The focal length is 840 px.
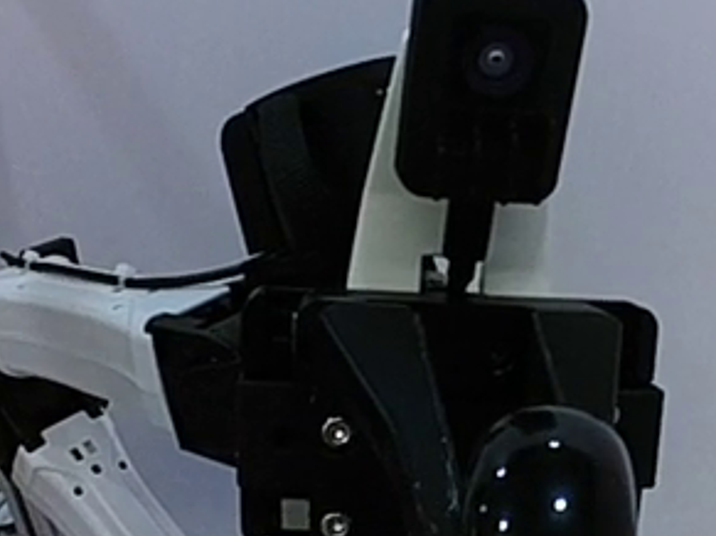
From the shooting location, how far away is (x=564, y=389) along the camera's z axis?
0.156 meters

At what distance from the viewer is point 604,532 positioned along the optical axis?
3.31 inches

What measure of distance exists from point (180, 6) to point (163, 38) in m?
0.025

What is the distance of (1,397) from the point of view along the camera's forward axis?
1.455 ft

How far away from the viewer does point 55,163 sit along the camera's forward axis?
60.7 cm

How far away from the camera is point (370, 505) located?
0.170 m

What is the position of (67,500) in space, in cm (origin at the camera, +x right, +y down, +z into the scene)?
(-16.7, 13.0, 44.7)

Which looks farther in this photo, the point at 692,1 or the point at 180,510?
the point at 180,510

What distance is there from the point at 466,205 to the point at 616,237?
1.348 feet

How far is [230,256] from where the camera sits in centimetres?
60.7

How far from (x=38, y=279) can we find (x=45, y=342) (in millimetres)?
45

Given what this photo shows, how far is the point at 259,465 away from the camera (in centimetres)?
19.6

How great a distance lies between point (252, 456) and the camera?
0.197 meters

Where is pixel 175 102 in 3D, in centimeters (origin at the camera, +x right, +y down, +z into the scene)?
(-13.1, -11.5, 58.3)

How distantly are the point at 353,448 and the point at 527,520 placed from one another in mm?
88

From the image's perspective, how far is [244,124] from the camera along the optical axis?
0.917 ft

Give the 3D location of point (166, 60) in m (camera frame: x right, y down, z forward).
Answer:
(-0.139, -0.144, 0.576)

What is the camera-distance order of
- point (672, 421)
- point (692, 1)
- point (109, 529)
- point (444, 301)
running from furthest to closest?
point (672, 421), point (692, 1), point (109, 529), point (444, 301)

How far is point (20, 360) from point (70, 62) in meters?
0.257

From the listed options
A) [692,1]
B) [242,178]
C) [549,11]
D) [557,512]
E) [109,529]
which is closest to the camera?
[557,512]

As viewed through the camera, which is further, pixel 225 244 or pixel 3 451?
pixel 225 244

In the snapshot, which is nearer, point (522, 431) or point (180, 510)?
point (522, 431)

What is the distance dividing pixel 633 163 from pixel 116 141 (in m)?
0.370
